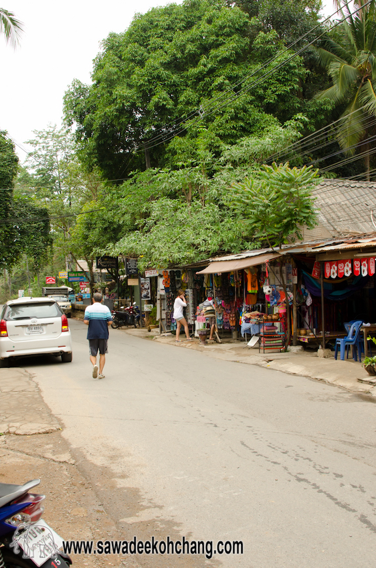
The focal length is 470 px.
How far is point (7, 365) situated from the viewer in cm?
1231

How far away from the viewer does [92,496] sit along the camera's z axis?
430 cm

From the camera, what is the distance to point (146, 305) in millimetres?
24094

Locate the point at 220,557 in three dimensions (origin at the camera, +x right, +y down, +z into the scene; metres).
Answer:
(0.22, 1.92, 3.28)

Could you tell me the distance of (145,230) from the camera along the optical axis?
21.5 metres

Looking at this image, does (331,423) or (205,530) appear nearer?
(205,530)

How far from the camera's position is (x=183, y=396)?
322 inches

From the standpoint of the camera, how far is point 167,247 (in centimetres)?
1759

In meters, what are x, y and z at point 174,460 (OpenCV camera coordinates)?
(-0.15, 1.91, 5.03)

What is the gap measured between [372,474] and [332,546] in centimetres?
151

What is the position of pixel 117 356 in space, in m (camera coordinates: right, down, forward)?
(-2.08, 2.16, 13.83)

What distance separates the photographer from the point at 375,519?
3688mm

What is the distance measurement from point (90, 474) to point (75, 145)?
2860 centimetres

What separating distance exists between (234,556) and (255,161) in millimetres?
18031

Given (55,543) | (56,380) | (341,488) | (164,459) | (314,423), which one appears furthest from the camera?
(56,380)

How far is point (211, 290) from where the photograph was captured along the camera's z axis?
58.0 feet

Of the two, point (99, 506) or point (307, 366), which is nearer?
point (99, 506)

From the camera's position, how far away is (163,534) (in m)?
3.54

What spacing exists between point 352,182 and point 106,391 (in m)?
16.7

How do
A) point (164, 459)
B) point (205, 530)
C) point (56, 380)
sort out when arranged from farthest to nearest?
point (56, 380) > point (164, 459) > point (205, 530)

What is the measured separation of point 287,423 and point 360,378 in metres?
3.35

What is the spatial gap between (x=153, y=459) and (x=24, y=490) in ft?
8.86

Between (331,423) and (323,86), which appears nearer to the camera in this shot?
(331,423)
